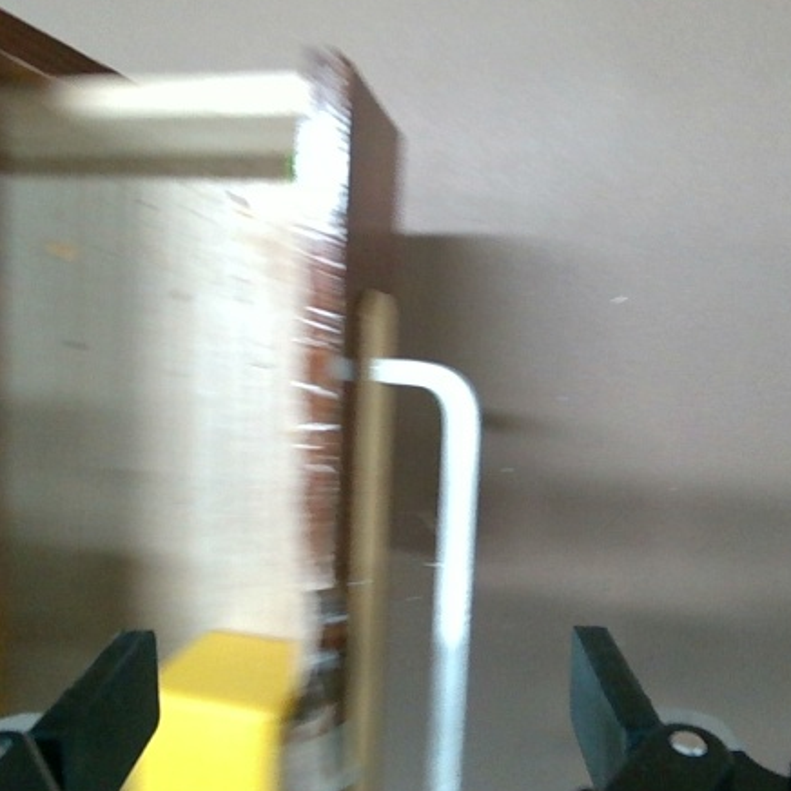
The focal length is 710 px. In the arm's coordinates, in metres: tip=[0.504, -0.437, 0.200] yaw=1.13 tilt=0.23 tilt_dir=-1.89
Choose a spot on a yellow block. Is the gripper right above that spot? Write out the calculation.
Yellow block: at (209, 761)
Spot straight below the gripper: (479, 463)
Error right in the picture ~ -0.056 m
Error up in the picture ~ -0.052 m
Picture right, in the arm's axes = (cos(yaw), sin(yaw)) = (cos(1.13), sin(1.13)) = (0.427, 0.904)
Picture up, in the arm's axes = (-sin(yaw), cos(yaw)) = (-0.904, 0.427)
Move = error right * picture right + error up * picture up = -0.056 * (0.427, 0.904) + (-0.052) * (-0.904, 0.427) = (0.023, -0.073) m
Goal = tip + move = (0.504, -0.437) + (0.023, -0.073) = (0.527, -0.510) m
Distance to move = sqrt(0.023**2 + (-0.073)**2) = 0.077 m
Lined up (within 0.02 m)? 0.077 >= 0.02, so no
